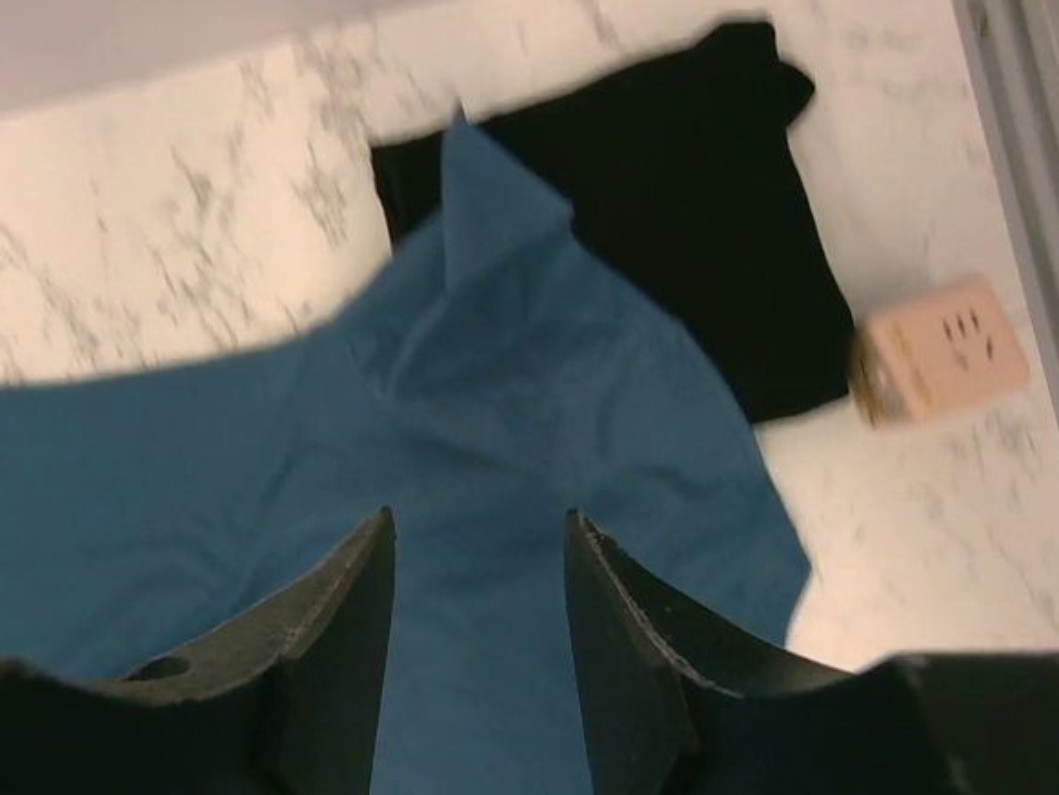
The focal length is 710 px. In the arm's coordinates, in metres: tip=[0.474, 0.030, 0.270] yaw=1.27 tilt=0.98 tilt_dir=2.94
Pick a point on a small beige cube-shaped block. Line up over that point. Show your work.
Small beige cube-shaped block: pixel (941, 348)
Spot straight below the gripper: (545, 518)
Error right in the image ≈ 0.185 m
Error up in the image ≈ 0.077 m
Image right, in the arm's axes = (cos(yaw), sin(yaw)) = (cos(1.27), sin(1.27)) = (0.296, 0.955)
Image up, in the arm's axes = (-sin(yaw), cos(yaw)) = (-0.955, 0.296)
Move = error right * image right + error up * image up = 0.185 * (0.296, 0.955) + 0.077 * (-0.955, 0.296) = (-0.019, 0.199) m
New position = tip + move = (0.474, 0.030) + (-0.019, 0.199) = (0.455, 0.229) m
Length of the move = sqrt((-0.019)^2 + 0.199^2) = 0.200 m
Already lined up (within 0.02 m)? 0.200 >= 0.02, so no
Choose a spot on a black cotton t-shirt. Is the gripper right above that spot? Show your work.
Black cotton t-shirt: pixel (690, 213)
Spot straight below the gripper: (545, 518)
Error right in the image ≈ 0.078 m
Error up in the image ≈ 0.157 m
Image right, in the arm's axes = (cos(yaw), sin(yaw)) = (cos(1.27), sin(1.27)) = (0.296, 0.955)
Image up, in the arm's axes = (-sin(yaw), cos(yaw)) = (-0.955, 0.296)
Move = error right * image right + error up * image up = 0.078 * (0.296, 0.955) + 0.157 * (-0.955, 0.296) = (-0.127, 0.121) m
New position = tip + move = (0.474, 0.030) + (-0.127, 0.121) = (0.347, 0.151) m
Length of the move = sqrt((-0.127)^2 + 0.121^2) = 0.175 m
Lined up (within 0.02 m)? 0.175 >= 0.02, so no
